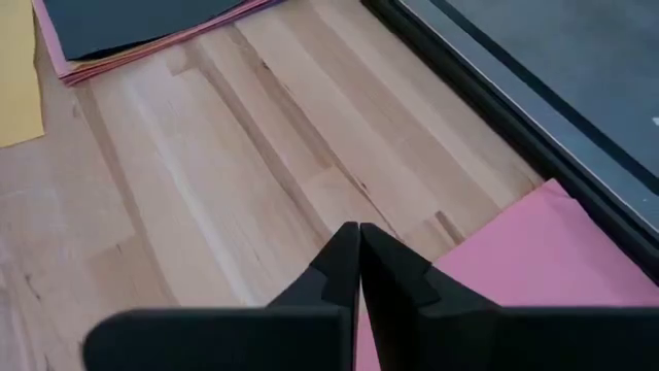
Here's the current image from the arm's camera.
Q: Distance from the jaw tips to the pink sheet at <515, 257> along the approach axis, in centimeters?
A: Around 13.0 centimeters to go.
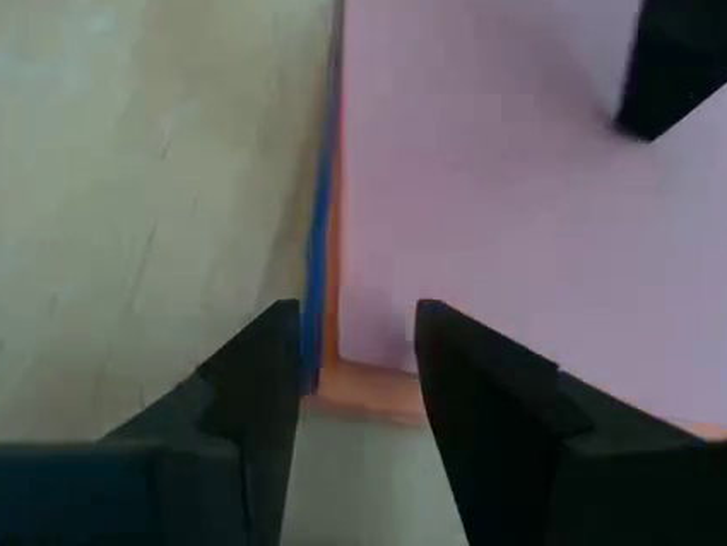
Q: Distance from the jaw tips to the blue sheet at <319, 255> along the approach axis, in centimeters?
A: Around 1.7 centimeters to go.
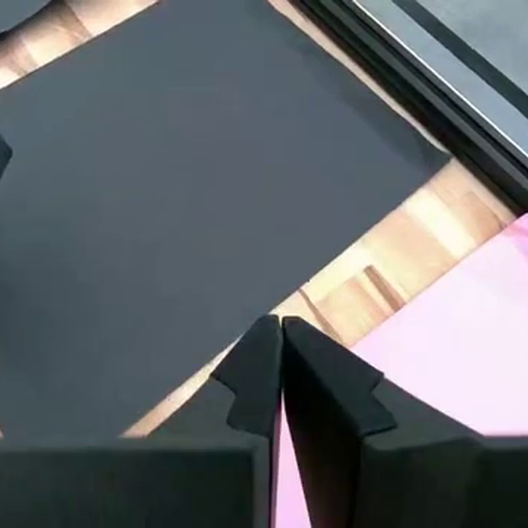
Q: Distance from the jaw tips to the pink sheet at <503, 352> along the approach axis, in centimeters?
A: Around 12.9 centimeters to go.
